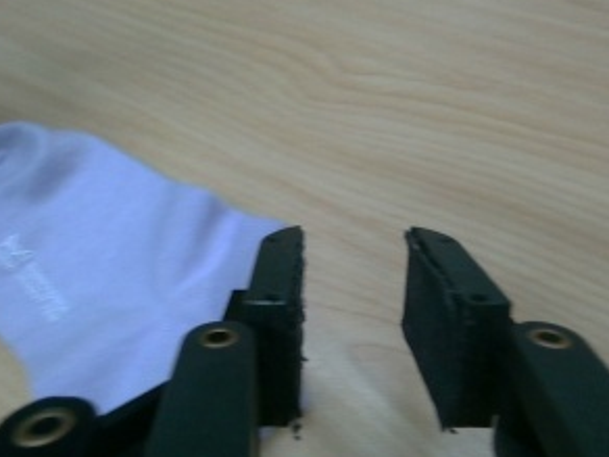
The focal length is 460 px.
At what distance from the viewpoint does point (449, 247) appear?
0.089m

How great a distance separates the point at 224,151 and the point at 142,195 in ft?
0.130

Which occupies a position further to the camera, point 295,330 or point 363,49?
point 363,49

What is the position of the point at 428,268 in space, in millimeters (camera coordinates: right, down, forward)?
(23, 7, 84)

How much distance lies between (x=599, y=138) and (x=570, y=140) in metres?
0.011

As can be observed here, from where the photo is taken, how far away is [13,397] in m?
0.146

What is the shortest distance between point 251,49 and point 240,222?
0.398 feet

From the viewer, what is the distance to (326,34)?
245mm

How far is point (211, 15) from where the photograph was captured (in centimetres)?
27.6

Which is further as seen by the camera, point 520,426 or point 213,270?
point 213,270

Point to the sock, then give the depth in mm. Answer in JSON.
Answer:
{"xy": [71, 257], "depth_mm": 175}

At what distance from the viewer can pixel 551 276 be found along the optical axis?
0.143 metres

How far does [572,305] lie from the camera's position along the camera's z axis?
0.137m

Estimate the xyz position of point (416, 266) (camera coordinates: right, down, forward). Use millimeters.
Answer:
(22, 8, 90)

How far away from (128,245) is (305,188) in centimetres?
7.2

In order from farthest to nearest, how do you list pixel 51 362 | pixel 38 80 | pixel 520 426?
pixel 38 80, pixel 51 362, pixel 520 426

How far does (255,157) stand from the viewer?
196 millimetres

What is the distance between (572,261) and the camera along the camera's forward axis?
145 mm
